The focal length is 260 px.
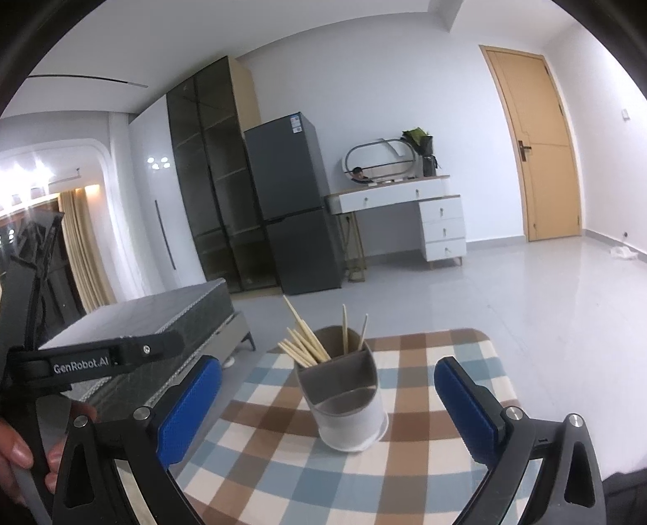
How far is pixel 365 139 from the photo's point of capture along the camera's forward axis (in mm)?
2102

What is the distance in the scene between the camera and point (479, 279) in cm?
156.3

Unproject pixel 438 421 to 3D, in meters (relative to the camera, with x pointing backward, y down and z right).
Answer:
(-0.327, 0.255, 0.188)

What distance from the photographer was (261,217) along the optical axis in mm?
2050

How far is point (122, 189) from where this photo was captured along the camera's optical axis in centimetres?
206.0

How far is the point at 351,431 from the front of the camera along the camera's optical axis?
0.295m

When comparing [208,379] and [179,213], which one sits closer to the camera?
[208,379]

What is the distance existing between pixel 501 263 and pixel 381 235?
44.30 inches

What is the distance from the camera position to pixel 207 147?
1959 millimetres

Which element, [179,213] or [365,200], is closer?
[365,200]

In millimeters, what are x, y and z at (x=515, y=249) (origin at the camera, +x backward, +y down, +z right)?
(-1932, -170, 1816)

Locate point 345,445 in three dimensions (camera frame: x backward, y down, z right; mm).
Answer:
(-308, 269, 32)

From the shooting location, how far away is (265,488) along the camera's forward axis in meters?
0.266

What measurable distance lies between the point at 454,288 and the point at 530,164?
1.710 m

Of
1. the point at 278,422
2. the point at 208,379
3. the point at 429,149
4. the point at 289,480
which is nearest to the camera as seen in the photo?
the point at 208,379

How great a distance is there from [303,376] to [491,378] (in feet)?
1.156

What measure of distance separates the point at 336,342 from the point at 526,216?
8.687 ft

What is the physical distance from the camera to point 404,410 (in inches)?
14.71

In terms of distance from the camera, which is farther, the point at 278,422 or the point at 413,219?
the point at 413,219

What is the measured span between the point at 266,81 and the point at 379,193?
1703 millimetres

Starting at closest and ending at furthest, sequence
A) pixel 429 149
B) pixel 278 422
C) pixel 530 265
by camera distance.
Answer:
pixel 278 422, pixel 530 265, pixel 429 149

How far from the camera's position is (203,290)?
46.09 inches

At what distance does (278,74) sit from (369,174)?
1417 millimetres
